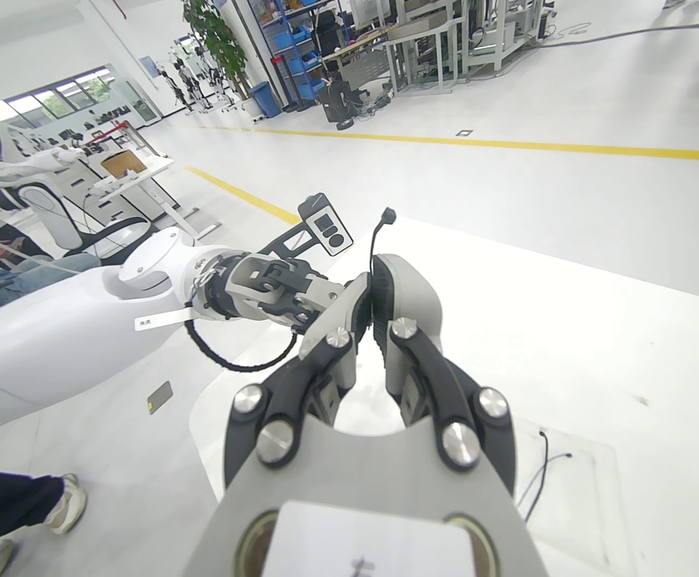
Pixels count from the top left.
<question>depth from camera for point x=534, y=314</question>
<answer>38 cm, roughly.</answer>
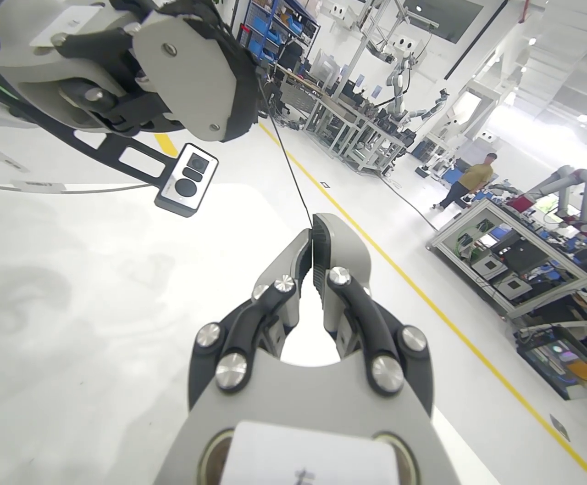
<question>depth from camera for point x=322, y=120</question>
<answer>423 cm, roughly.</answer>
